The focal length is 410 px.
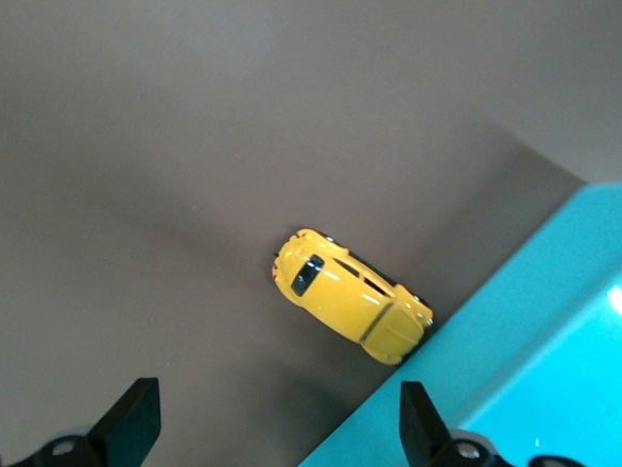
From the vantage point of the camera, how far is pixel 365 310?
24.5 cm

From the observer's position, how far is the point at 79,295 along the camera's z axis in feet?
0.91

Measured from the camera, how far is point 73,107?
259mm

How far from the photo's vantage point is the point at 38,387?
0.948 feet

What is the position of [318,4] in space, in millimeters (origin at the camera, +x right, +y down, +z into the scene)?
(5, -137, 246)

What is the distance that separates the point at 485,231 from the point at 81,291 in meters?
0.27

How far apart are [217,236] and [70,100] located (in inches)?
4.92

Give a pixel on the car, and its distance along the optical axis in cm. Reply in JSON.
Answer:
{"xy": [350, 310], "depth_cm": 24.5}

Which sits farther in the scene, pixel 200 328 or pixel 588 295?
pixel 200 328

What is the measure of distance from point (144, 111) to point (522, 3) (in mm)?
238

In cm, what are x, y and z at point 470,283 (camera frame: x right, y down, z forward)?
(10.6, 3.3, 27.1)

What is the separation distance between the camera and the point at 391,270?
0.27 metres

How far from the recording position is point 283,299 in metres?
0.28

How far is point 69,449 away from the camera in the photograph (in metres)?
0.10

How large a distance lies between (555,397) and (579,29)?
0.786 ft

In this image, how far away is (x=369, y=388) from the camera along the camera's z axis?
0.935ft

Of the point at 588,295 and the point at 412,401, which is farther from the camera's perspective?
the point at 588,295

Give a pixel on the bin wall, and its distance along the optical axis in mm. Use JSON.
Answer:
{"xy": [541, 346], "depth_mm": 179}

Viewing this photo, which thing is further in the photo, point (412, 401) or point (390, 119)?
point (390, 119)
